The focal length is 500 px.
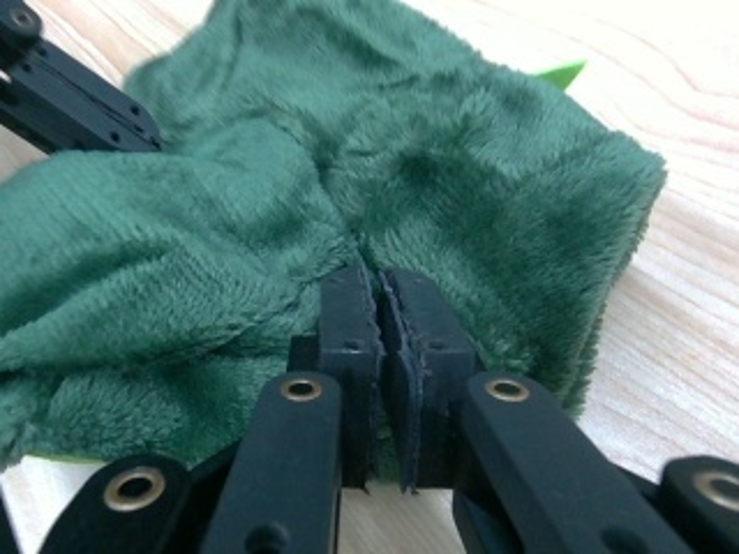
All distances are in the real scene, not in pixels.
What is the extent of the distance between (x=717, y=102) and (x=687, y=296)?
0.242 feet

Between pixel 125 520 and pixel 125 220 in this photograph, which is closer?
pixel 125 520

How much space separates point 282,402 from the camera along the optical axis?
0.067 m

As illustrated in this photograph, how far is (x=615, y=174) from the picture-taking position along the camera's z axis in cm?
9.3

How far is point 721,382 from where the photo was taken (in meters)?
0.128

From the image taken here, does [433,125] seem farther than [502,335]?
Yes

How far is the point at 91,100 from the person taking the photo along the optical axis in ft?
0.483

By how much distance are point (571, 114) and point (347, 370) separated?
0.229ft

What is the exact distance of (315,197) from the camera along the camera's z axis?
0.113 meters

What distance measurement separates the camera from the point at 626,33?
193 mm

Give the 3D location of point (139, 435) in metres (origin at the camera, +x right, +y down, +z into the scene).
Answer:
(-0.042, 0.029, 0.089)

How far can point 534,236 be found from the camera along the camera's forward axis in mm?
97

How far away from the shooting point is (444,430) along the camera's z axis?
7.8cm

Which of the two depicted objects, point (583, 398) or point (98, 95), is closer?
point (583, 398)

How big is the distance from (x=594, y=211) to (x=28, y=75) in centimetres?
15.0

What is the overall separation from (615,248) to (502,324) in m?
0.024

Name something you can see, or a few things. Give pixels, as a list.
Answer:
- cloth (303, 174)

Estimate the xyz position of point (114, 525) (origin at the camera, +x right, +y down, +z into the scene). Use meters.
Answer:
(-0.026, 0.025, 0.048)
